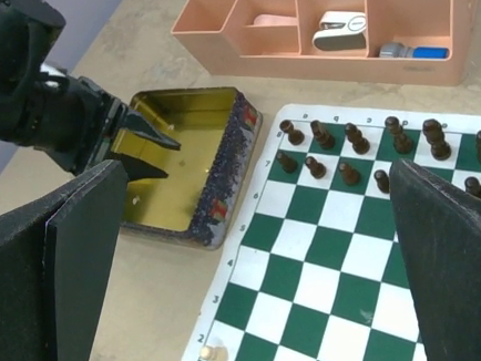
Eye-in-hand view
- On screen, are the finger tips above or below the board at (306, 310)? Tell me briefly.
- The finger tips appear above the board at (306, 310) in the 2D image.
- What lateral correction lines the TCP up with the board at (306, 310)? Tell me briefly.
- Close to 4.0 cm to the right.
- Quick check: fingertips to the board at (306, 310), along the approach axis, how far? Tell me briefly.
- 4.9 cm along the approach axis.
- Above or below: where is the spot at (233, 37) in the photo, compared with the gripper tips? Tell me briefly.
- The spot at (233, 37) appears above the gripper tips in the photo.
